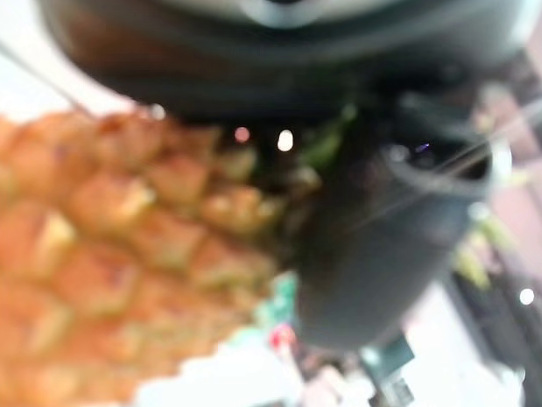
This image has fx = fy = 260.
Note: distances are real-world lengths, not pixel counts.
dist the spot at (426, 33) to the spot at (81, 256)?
roughly 8.6cm

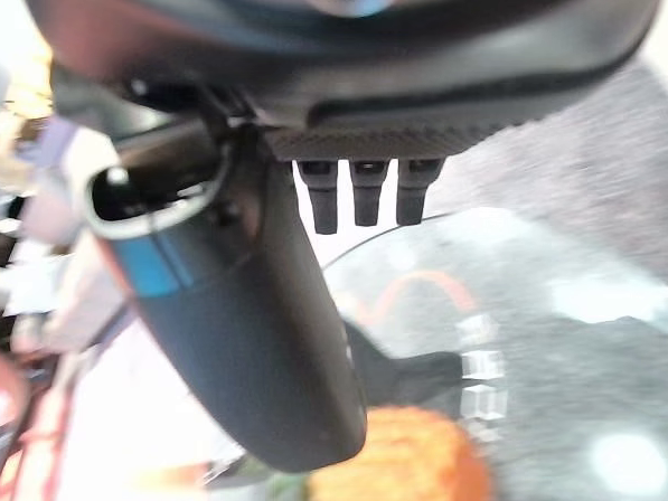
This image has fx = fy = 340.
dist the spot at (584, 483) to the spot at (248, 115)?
roughly 26.8cm

